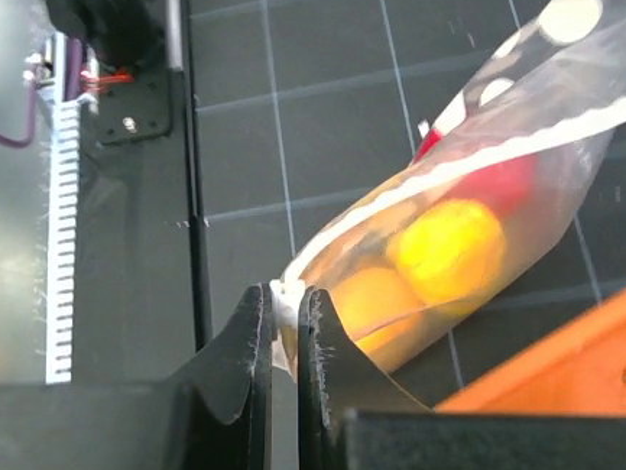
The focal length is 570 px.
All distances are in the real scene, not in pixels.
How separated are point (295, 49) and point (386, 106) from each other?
0.102 m

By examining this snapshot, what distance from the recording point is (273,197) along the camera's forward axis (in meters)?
0.471

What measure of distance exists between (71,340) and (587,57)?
1.363 feet

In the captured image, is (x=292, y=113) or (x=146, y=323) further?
(x=292, y=113)

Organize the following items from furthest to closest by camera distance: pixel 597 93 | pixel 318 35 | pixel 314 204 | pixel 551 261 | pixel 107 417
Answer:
pixel 318 35
pixel 314 204
pixel 551 261
pixel 597 93
pixel 107 417

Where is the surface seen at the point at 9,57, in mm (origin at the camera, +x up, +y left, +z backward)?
(180, 307, -560)

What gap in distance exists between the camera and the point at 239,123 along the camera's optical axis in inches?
19.56

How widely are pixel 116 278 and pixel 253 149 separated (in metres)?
0.158

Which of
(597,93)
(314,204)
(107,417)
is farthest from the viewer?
(314,204)

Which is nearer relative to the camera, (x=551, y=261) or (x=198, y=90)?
(x=551, y=261)

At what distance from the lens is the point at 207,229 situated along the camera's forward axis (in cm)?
47.1

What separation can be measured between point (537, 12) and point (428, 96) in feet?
0.396

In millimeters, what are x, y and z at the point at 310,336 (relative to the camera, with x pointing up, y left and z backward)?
(-20, 1, -112)

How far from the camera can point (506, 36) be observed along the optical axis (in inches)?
19.03

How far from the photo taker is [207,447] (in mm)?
47

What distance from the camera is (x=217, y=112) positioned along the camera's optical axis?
504 millimetres

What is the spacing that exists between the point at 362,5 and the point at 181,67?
17.5cm

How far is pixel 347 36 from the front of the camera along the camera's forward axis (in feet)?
1.662

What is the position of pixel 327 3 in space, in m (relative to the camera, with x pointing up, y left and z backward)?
(0.214, -0.013, -0.521)

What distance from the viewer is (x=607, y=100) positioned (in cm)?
19.3

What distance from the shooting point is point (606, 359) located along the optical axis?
373 millimetres

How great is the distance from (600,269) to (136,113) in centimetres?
40.1
